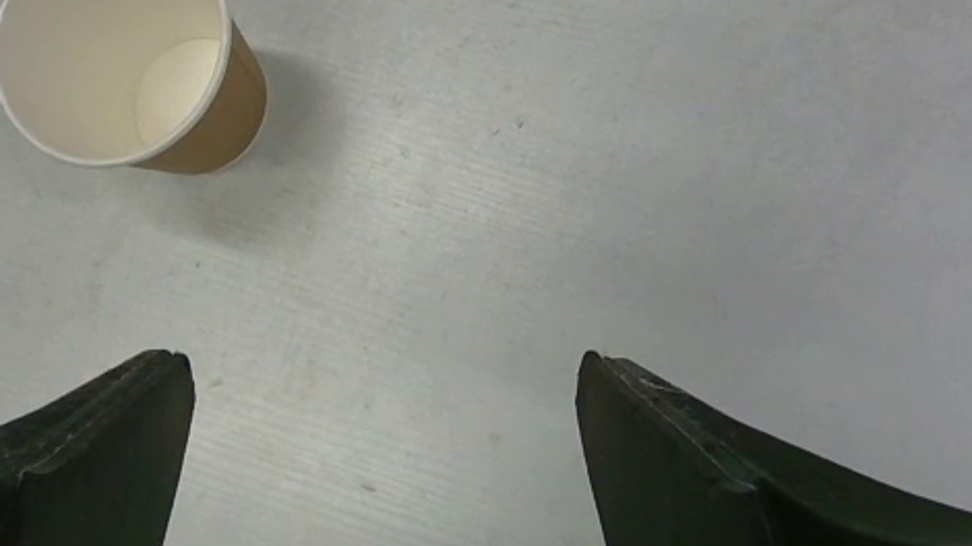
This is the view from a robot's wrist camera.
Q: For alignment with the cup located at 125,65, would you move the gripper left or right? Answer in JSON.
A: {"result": "left"}
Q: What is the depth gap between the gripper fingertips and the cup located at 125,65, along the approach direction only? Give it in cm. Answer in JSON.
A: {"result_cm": 20.4}
